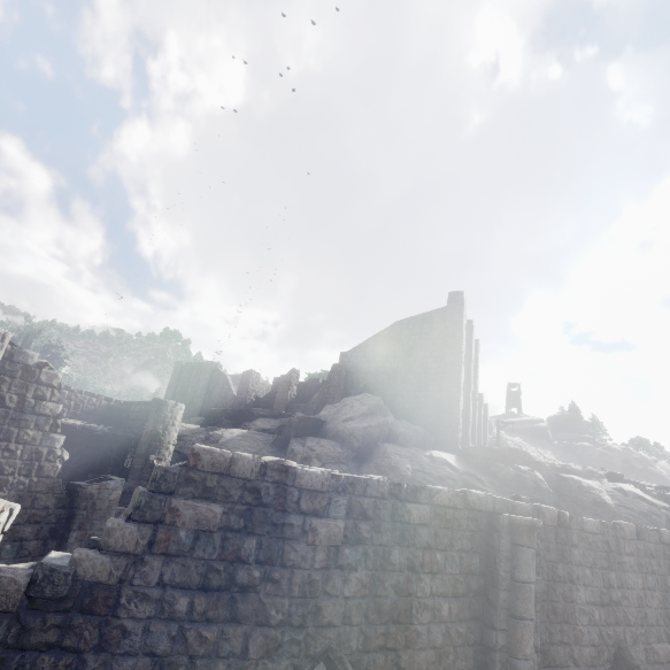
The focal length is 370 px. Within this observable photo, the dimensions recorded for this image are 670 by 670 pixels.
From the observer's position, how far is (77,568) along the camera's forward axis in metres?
4.81

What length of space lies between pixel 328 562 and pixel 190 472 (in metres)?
2.84

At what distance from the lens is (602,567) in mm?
9433

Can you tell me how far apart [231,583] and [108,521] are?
2.04 m

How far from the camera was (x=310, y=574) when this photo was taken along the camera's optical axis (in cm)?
604

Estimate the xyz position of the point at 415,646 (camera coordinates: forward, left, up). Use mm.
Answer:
(6541, -1490, -5789)

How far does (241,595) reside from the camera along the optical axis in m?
5.53

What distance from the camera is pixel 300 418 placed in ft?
74.8

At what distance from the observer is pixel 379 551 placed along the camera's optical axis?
22.0ft

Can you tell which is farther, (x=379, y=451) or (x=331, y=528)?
(x=379, y=451)

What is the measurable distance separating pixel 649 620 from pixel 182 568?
493 inches

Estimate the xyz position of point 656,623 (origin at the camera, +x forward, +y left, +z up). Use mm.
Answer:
(9798, -8914, -8044)

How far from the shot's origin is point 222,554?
18.3ft

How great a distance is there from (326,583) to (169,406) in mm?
17243

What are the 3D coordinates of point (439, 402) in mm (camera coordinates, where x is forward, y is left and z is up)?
(26996, -7766, -5196)

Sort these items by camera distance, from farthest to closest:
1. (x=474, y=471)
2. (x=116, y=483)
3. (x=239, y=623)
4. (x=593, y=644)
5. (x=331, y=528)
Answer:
(x=474, y=471)
(x=116, y=483)
(x=593, y=644)
(x=331, y=528)
(x=239, y=623)

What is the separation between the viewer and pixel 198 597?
17.4 ft

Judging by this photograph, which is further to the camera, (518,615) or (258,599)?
(518,615)

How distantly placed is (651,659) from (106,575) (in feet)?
43.7

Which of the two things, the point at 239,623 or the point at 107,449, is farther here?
the point at 107,449

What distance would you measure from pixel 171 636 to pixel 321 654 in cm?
238

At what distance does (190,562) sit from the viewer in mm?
5371

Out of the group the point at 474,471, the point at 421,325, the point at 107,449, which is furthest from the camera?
the point at 421,325
